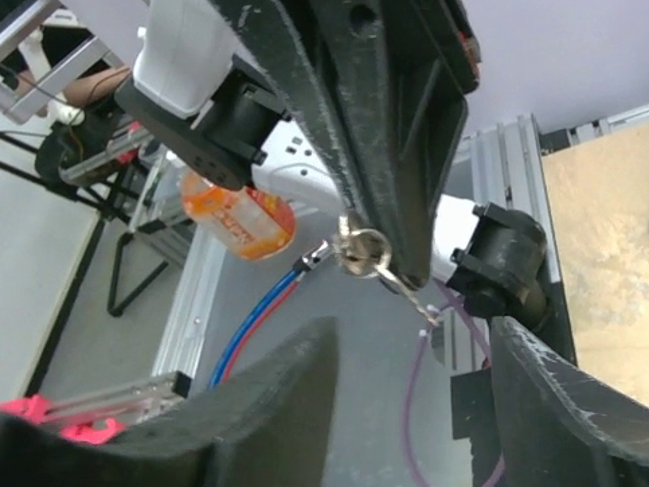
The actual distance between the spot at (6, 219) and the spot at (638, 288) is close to 2796 millimetres.
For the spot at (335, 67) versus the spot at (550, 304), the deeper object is the spot at (550, 304).
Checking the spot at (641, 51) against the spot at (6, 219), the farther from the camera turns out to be the spot at (6, 219).
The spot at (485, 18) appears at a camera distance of 643 millimetres.
